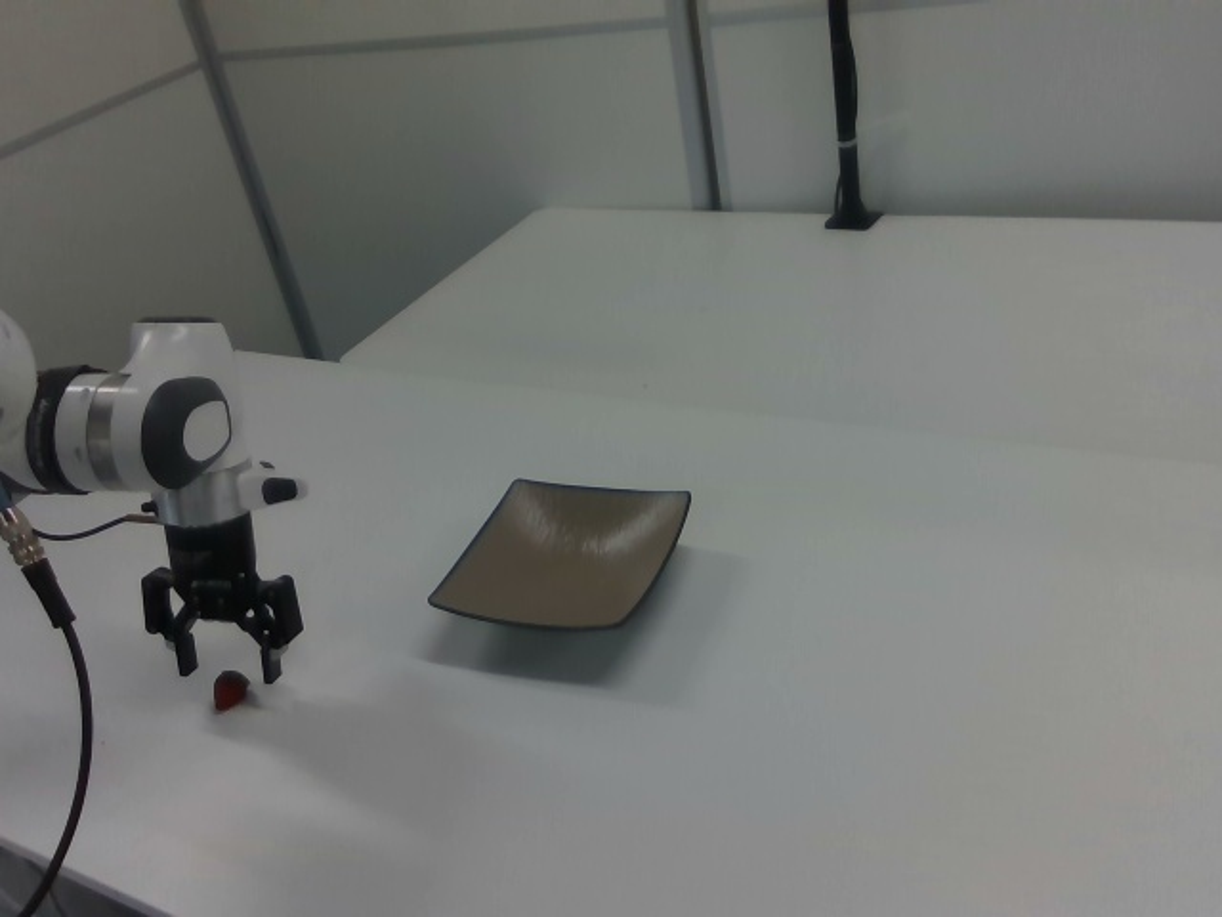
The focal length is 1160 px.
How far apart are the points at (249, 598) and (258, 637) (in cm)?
3.8
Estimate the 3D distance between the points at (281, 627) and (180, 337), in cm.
28.1
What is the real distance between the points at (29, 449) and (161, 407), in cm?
10.8
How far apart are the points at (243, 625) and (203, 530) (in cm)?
9.7
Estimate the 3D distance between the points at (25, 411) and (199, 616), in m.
0.40
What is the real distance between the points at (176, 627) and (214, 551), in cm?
11.2
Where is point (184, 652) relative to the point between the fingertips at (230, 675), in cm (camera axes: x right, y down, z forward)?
-4.3, -2.3, -0.3
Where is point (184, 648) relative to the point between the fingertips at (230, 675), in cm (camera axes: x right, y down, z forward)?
-4.3, -2.6, -0.3
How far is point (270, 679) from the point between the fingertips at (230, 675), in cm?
5.1
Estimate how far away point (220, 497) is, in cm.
101.9
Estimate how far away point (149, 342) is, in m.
0.96
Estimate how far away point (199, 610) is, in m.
1.08
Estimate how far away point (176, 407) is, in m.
0.91
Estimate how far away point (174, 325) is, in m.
0.97
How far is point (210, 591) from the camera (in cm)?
107.2
